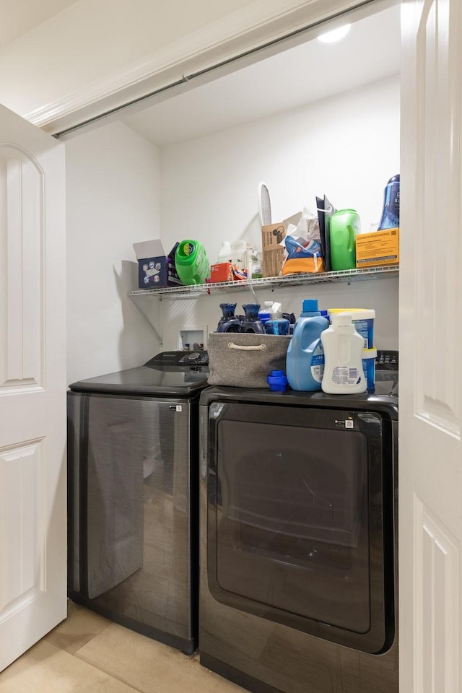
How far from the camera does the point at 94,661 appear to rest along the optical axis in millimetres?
1419

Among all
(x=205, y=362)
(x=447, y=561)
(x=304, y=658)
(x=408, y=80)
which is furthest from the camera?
(x=205, y=362)

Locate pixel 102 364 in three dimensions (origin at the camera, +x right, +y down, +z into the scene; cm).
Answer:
(-74, 11, 214)

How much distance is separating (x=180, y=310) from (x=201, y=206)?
0.71 metres

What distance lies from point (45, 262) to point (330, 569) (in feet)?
5.07

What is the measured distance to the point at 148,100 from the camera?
1421 millimetres

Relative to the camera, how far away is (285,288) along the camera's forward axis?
2.21 metres

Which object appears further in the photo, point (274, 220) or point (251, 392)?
point (274, 220)

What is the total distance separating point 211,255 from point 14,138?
4.13 feet

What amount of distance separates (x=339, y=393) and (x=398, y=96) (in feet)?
5.58

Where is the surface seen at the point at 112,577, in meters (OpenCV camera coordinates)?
(-0.51, 0.99, 1.59)

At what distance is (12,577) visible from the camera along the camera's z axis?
55.2 inches

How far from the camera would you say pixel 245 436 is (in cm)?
130

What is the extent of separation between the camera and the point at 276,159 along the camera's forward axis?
2.24 m

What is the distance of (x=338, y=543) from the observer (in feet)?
3.78

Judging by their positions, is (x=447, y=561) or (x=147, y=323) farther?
(x=147, y=323)

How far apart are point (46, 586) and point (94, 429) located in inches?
25.7

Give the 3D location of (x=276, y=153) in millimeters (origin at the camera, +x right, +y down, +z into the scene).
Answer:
(278, -1171, 2246)

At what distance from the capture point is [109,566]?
159 centimetres

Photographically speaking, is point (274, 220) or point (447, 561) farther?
point (274, 220)

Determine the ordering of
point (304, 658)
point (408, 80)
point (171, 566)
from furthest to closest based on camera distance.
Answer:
point (171, 566), point (304, 658), point (408, 80)

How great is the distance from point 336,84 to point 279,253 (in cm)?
96

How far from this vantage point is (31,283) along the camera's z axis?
148 centimetres
